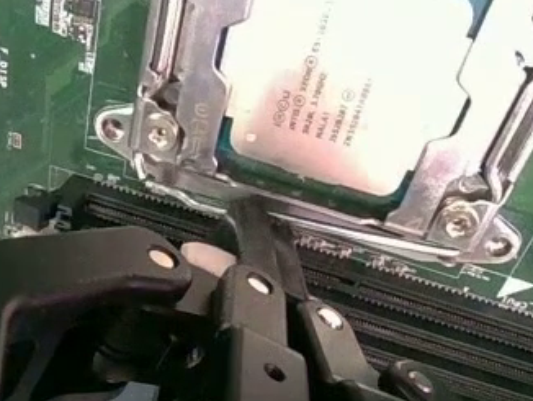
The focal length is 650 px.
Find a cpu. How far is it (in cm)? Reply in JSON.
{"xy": [350, 82], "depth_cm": 13.0}
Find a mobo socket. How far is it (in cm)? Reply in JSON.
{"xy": [180, 115], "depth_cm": 14.4}
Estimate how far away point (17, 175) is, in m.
0.172
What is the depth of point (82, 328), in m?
0.105
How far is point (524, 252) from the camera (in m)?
0.151
